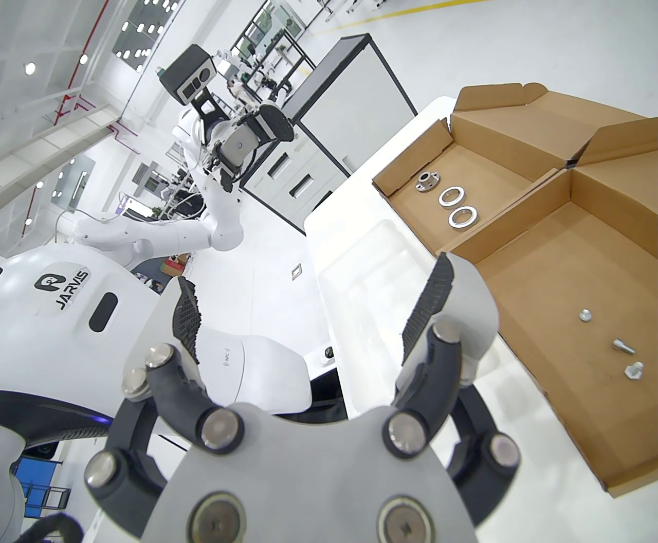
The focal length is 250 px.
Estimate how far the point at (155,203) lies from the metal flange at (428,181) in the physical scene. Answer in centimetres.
My estimate is 601.5 centimetres.
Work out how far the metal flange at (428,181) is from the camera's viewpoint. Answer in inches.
22.3 inches from the camera.
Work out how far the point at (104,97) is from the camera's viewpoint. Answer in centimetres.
About 485.6 centimetres from the camera.
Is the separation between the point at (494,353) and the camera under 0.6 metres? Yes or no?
Yes.
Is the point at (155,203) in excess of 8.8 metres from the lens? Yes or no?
No.
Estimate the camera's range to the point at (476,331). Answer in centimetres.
I'd estimate 7.3 centimetres.
